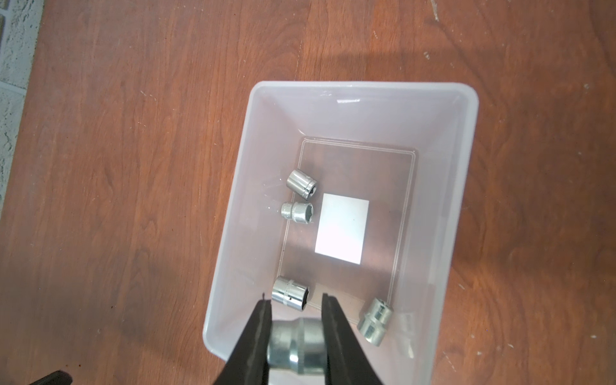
Out of the silver socket at pixel 296,347 and pixel 55,269, which one is the farther away?
Answer:
Pixel 55,269, by depth.
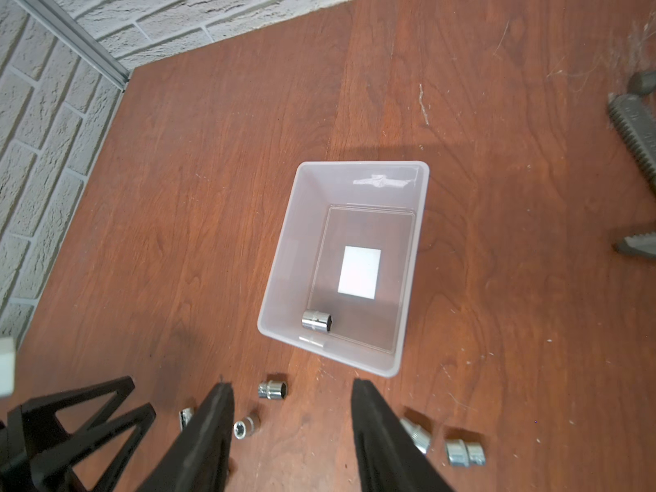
Out of the white square at pixel 358,272 and pixel 474,449, which one is the farther away?
Answer:
The white square at pixel 358,272, by depth.
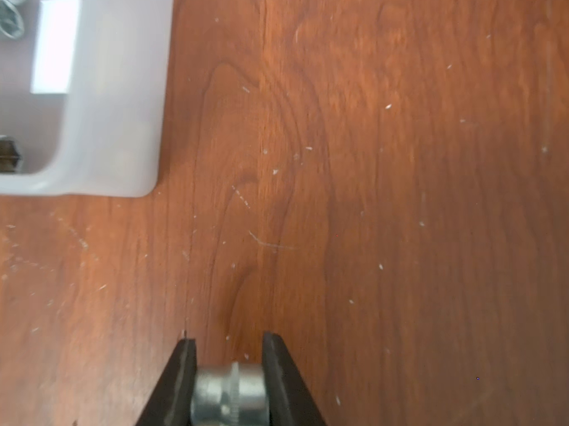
Out of the short silver socket at pixel 229,397 and pixel 452,407, which one is the farther away?
Answer:
Pixel 452,407, by depth.
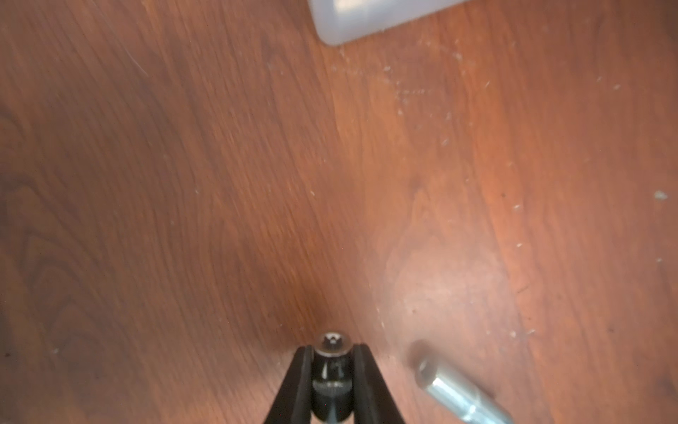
Out of the small dark metal socket at pixel 333,366 and pixel 128,111, which one is the farther away?
Answer:
Pixel 128,111, by depth.
